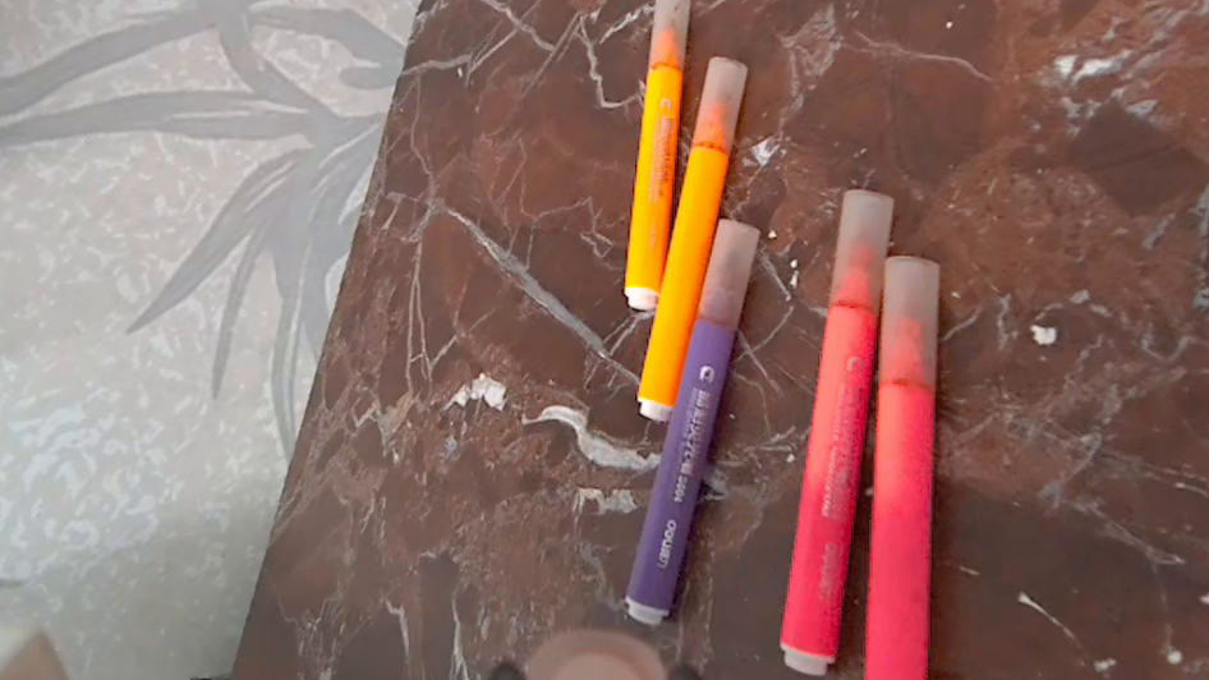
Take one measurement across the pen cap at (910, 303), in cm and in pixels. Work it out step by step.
True size: about 3.4 cm
Endpoints: (907, 383), (912, 258)
Apparent size = sqrt((912 - 907)^2 + (383 - 258)^2) = 125 px
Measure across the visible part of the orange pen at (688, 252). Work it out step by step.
True size: about 13.3 cm
Endpoints: (654, 418), (729, 61)
Apparent size = sqrt((729 - 654)^2 + (418 - 61)^2) = 365 px
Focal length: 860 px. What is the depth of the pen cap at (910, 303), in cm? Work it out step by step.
Distance from the camera = focal length * true size / apparent size = 860 * 3.4 / 125 = 23.4 cm
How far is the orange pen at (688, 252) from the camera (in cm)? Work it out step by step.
Distance from the camera = focal length * true size / apparent size = 860 * 13.3 / 365 = 31.3 cm
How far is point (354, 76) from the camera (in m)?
0.685
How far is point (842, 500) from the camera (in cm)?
25.1
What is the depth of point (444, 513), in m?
0.426
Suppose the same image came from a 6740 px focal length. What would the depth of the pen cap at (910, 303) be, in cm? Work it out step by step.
Distance from the camera = focal length * true size / apparent size = 6740 * 3.4 / 125 = 183.3 cm
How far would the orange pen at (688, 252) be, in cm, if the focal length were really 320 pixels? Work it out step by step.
Distance from the camera = focal length * true size / apparent size = 320 * 13.3 / 365 = 11.7 cm
